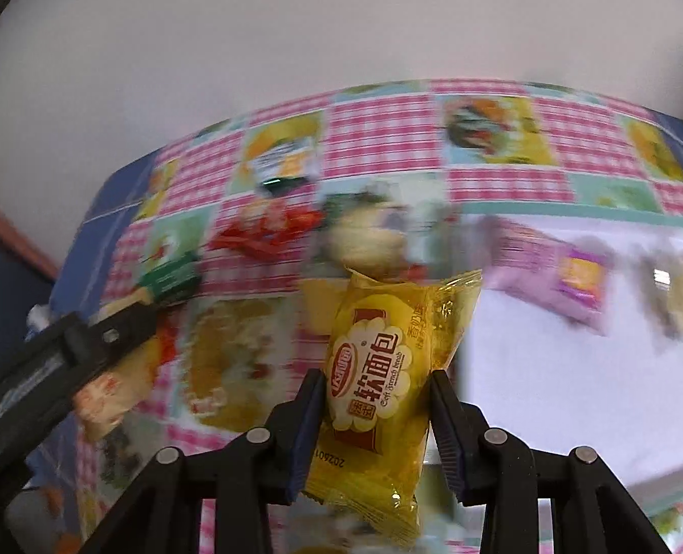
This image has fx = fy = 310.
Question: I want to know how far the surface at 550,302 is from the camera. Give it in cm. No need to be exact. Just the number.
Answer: 17

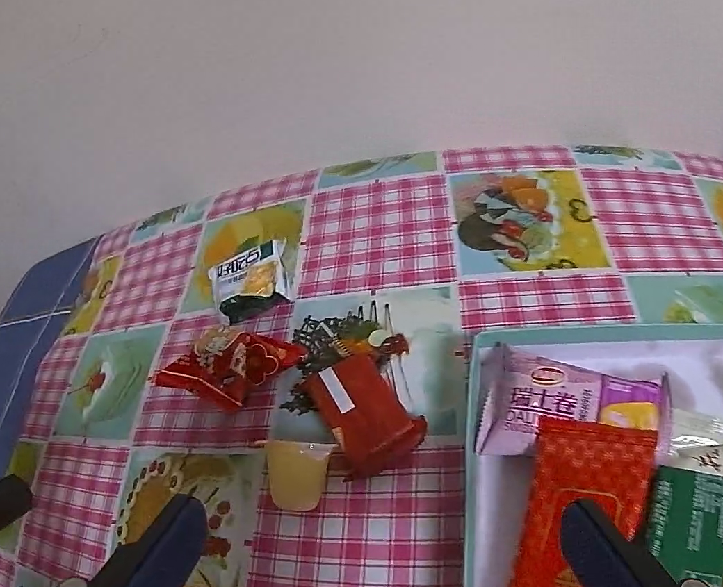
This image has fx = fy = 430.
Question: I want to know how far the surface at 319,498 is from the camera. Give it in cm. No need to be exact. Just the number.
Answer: 21

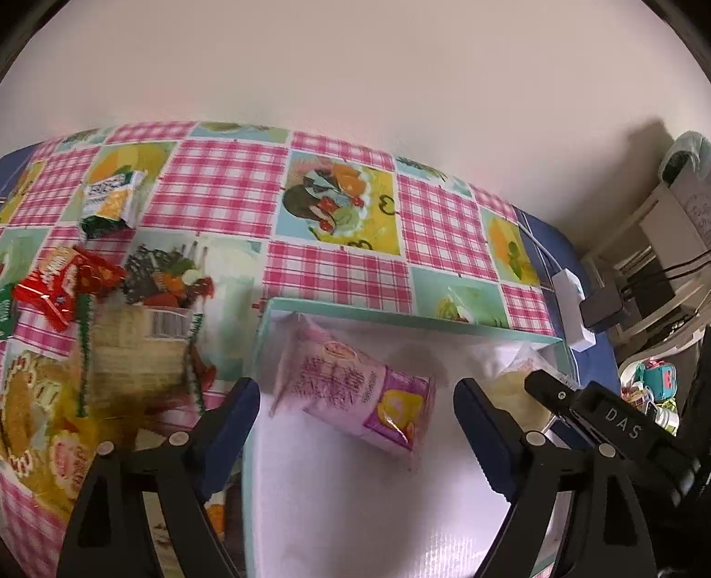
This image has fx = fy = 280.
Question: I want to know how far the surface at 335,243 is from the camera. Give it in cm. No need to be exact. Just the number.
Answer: 24

